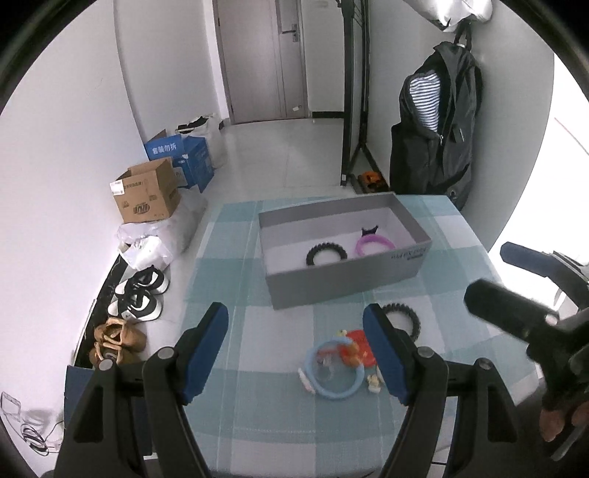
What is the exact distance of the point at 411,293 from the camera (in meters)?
0.24

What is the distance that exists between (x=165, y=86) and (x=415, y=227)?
165.0 centimetres

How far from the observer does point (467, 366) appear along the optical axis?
0.06 metres

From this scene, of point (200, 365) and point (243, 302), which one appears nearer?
point (200, 365)

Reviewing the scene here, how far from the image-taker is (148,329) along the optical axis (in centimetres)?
64.6

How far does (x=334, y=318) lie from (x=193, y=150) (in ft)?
3.86

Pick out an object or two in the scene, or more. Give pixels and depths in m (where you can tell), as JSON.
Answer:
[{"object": "purple bangle", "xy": [373, 245]}, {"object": "dark jacket", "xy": [437, 140], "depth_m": 0.364}, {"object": "black beaded bracelet", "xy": [325, 254]}, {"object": "light blue bangle", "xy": [332, 371]}, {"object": "grey box", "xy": [342, 287], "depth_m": 0.231}]

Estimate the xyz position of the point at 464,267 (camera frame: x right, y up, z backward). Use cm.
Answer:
(24.0, -2.4, -25.3)

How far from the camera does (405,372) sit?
63 millimetres

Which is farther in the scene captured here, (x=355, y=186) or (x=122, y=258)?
(x=355, y=186)

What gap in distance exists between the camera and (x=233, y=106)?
6.622 feet

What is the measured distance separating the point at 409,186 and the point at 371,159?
924 millimetres

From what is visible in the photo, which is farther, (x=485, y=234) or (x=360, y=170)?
(x=360, y=170)

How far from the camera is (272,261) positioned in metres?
0.28

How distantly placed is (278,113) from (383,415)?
2536 millimetres

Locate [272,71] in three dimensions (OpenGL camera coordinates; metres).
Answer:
(-0.214, 1.798, -1.739)

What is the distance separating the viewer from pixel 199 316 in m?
0.23

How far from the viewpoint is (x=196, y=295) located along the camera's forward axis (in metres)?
0.25
